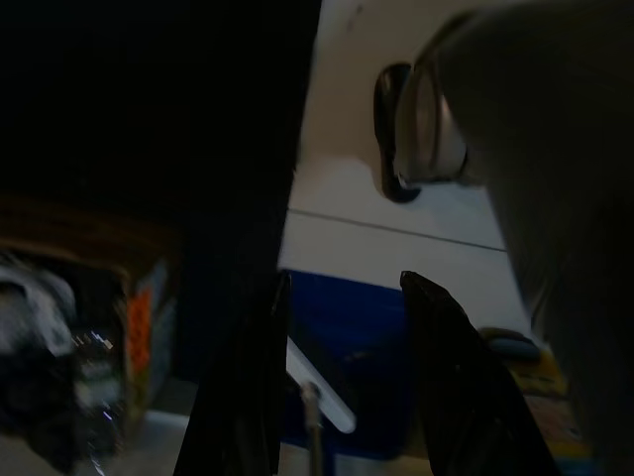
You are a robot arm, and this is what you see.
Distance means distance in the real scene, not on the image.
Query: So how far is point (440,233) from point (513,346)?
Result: roughly 20.5 cm
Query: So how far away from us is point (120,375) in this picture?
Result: roughly 42.6 cm
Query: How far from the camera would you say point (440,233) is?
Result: roughly 58.9 cm
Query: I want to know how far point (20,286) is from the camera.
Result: roughly 42.8 cm
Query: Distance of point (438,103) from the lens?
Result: roughly 22.3 cm
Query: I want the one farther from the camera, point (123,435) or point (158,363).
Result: point (158,363)
